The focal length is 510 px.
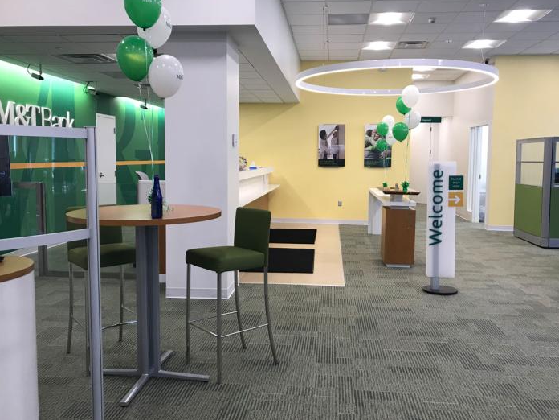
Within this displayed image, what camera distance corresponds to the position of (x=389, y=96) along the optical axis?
1000 cm

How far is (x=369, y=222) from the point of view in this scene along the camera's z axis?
9160 mm

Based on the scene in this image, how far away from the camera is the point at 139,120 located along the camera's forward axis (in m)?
12.0

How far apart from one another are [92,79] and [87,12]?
4258mm

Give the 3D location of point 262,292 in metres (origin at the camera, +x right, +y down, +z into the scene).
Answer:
(-0.17, 0.82, 5.08)

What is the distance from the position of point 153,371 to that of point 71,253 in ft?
2.87

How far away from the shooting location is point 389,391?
291 cm

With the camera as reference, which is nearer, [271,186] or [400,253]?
[400,253]

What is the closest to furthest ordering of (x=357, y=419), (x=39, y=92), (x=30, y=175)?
(x=30, y=175), (x=357, y=419), (x=39, y=92)

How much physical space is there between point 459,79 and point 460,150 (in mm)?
1763

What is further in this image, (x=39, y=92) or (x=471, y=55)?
(x=471, y=55)

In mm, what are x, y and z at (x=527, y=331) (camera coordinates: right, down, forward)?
(1930, 948, 3932)

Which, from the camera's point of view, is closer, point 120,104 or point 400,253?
point 400,253

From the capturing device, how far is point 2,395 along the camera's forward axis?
84.5 inches

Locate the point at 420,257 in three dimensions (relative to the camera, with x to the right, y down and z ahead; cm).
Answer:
(191, 65, 685)

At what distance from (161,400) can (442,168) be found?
10.8 ft

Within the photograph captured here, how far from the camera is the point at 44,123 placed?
8.07m

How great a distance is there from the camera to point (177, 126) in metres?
4.77

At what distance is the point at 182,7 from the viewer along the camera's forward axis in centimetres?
437

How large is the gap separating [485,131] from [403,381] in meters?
9.33

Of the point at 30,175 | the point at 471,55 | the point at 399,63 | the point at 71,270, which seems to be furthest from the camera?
the point at 471,55

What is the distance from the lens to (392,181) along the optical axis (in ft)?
33.8

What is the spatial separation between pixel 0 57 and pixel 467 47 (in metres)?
7.27
